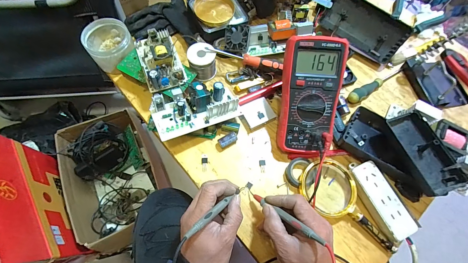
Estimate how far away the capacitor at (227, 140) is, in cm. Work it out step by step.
Opposite edges: (218, 144), (237, 134)
True span ≈ 3.8 cm
Span in the image = √((237 − 218)² + (144 − 134)²) = 21 px
Focal length ≈ 230 px
Depth = focal length × true span ÷ span in the image = 230 × 3.8 ÷ 21 = 41.6 cm
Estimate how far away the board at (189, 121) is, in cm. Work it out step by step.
Opposite edges: (154, 126), (238, 98)
True span ≈ 14.9 cm
Span in the image = √((238 − 154)² + (126 − 98)²) = 89 px
Depth = focal length × true span ÷ span in the image = 230 × 14.9 ÷ 89 = 38.5 cm
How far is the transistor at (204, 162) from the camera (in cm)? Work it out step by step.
Opposite edges: (204, 154), (204, 171)
True span ≈ 3.1 cm
Span in the image = 171 − 154 = 17 px
Depth = focal length × true span ÷ span in the image = 230 × 3.1 ÷ 17 = 41.9 cm
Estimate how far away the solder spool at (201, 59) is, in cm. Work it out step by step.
Opposite edges: (201, 42), (201, 81)
True span ≈ 7.6 cm
Span in the image = 81 − 42 = 39 px
Depth = focal length × true span ÷ span in the image = 230 × 7.6 ÷ 39 = 44.8 cm
